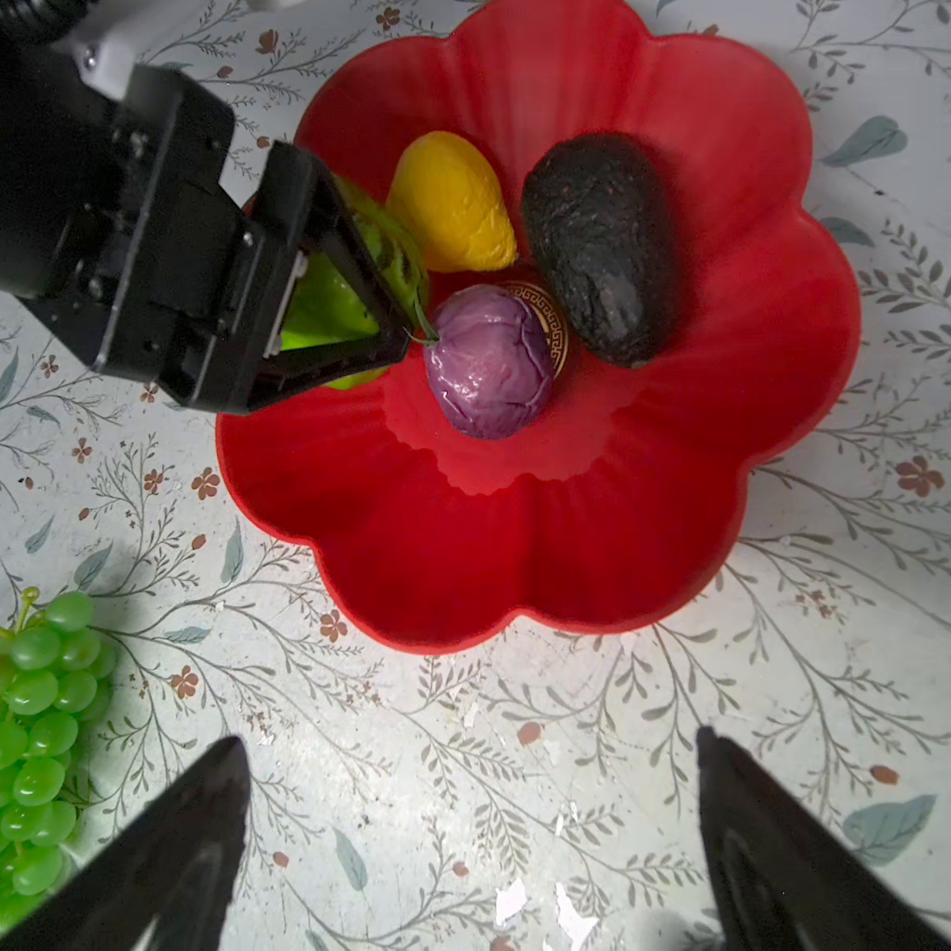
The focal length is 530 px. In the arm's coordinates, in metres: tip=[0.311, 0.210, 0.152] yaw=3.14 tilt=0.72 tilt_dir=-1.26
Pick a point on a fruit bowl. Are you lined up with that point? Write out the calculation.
Fruit bowl: pixel (526, 559)
Spot straight below the gripper: (559, 662)
Gap right in the picture ≈ -0.008 m
Gap up in the picture ≈ 0.039 m
Picture right, in the arm's axes = (cos(yaw), sin(yaw)) = (cos(3.14), sin(3.14)) = (-1.000, 0.002)
Picture up, in the arm's axes = (-sin(yaw), cos(yaw)) = (-0.002, -1.000)
Move = gap right · picture right + gap up · picture up = -0.008 · (-1.000, 0.002) + 0.039 · (-0.002, -1.000) = (0.008, -0.039) m
New position = tip + move = (0.311, 0.210) + (0.008, -0.039) = (0.319, 0.171) m
Distance to move = √(0.008² + (-0.039)²) = 0.040 m
Lined up (within 0.02 m)? 0.040 ≥ 0.02, so no
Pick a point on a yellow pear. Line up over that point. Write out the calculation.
Yellow pear: pixel (451, 207)
Spot straight below the gripper: (559, 662)
Gap right in the picture ≈ -0.032 m
Gap up in the picture ≈ 0.174 m
Picture right, in the arm's axes = (cos(yaw), sin(yaw)) = (cos(3.14), sin(3.14)) = (-1.000, 0.002)
Picture up, in the arm's axes = (-sin(yaw), cos(yaw)) = (-0.002, -1.000)
Move = gap right · picture right + gap up · picture up = -0.032 · (-1.000, 0.002) + 0.174 · (-0.002, -1.000) = (0.032, -0.174) m
New position = tip + move = (0.311, 0.210) + (0.032, -0.174) = (0.343, 0.036) m
Distance to move = √(0.032² + (-0.174)²) = 0.177 m
Lined up before the move (within 0.02 m)? 0.177 ≥ 0.02, so no
